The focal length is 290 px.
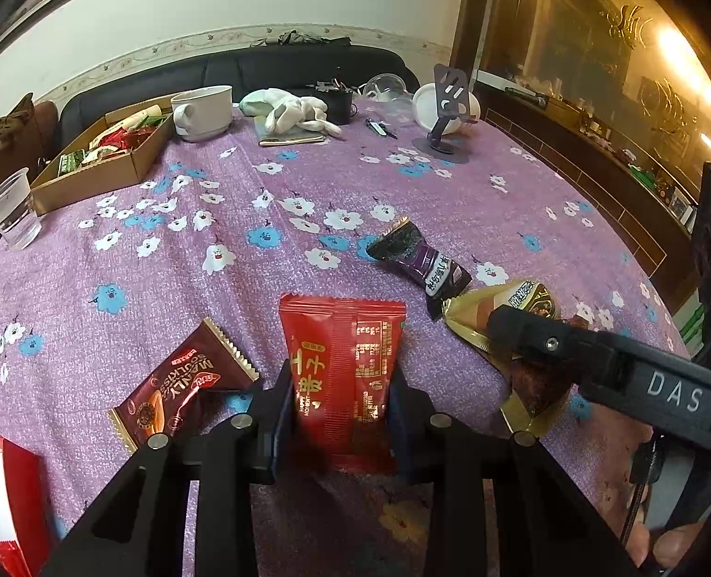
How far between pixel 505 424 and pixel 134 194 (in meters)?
0.350

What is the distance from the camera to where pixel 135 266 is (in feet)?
0.499

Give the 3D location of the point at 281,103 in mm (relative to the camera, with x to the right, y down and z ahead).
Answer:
(-88, -229, 292)

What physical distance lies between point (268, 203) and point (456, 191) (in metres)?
0.189

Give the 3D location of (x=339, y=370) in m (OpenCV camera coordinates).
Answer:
(-0.006, 0.030, 0.103)

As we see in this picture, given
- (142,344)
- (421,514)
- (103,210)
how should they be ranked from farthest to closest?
1. (103,210)
2. (142,344)
3. (421,514)

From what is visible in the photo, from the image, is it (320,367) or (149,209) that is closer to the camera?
(320,367)

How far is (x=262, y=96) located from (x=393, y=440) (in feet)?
1.410

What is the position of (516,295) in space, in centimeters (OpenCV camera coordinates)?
(8.5, 0.3, 13.4)

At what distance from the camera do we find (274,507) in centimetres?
8.7

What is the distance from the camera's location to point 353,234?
19.9 centimetres

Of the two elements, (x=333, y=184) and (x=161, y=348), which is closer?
(x=161, y=348)

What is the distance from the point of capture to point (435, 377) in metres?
0.138

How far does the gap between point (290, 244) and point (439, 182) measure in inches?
7.23

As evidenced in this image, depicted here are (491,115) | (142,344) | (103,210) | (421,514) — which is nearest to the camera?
(421,514)

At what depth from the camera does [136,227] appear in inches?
6.92

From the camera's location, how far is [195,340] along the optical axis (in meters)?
0.122

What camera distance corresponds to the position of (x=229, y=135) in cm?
30.6

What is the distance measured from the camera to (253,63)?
36.27 inches

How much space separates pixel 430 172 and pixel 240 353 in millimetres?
271

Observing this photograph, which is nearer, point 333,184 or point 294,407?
point 294,407

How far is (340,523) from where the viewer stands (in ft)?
0.282

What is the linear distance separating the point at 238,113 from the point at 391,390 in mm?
454
